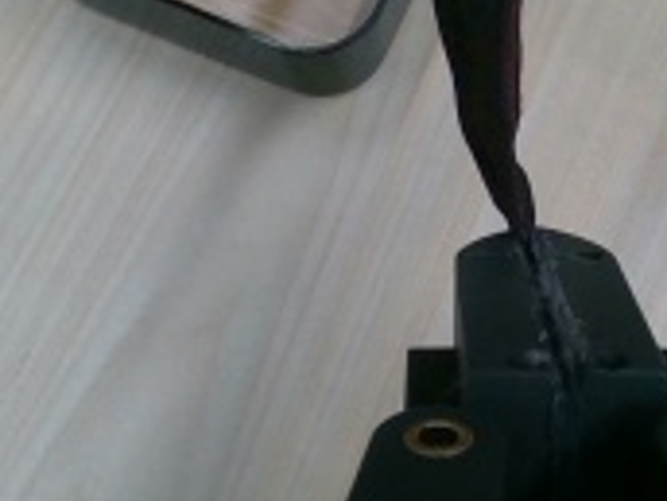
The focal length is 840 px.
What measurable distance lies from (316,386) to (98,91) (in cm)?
10.0

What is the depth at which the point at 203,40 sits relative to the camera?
0.23 m

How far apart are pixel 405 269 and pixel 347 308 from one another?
0.72 inches

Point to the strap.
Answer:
[513,180]

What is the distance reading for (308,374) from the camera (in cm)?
21.9

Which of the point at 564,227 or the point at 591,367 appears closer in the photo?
the point at 591,367

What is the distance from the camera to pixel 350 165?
22.8 cm

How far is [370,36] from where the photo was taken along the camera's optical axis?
20.9 cm

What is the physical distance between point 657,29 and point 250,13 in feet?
0.37

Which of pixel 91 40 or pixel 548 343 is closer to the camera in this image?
pixel 548 343

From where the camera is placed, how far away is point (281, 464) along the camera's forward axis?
216 mm

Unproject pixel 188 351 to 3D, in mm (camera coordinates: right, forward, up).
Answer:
(-36, 223, -26)

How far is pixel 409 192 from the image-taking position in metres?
0.23

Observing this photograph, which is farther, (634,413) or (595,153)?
(595,153)

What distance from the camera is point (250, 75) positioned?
9.25 inches

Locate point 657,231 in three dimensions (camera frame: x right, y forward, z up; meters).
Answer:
(0.087, 0.215, 0.005)

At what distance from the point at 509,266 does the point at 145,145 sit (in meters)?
0.14

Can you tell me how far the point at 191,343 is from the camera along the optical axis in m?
0.22
